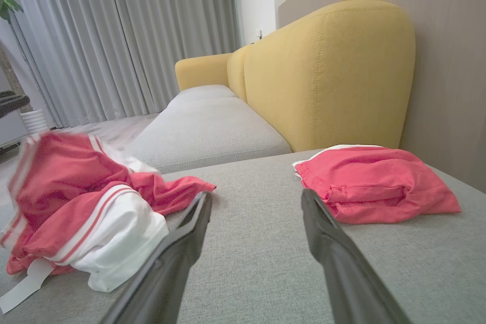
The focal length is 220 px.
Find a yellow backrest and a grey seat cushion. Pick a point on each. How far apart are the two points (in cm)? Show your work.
Yellow backrest: pixel (327, 69), depth: about 53.9 cm
Grey seat cushion: pixel (208, 132), depth: about 74.1 cm
Gap across the image: about 35.1 cm
Depth gap = 74.1 - 53.9 = 20.2 cm
Total distance = sqrt(gap across the image^2 + depth gap^2) = sqrt(35.1^2 + 20.2^2) = 40.5 cm
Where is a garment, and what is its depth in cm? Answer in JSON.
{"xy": [93, 199], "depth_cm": 25.0}
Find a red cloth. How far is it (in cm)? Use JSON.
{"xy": [375, 185], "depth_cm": 26.2}
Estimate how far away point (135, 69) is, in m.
3.204
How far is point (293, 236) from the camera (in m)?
0.255
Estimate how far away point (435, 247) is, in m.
0.228
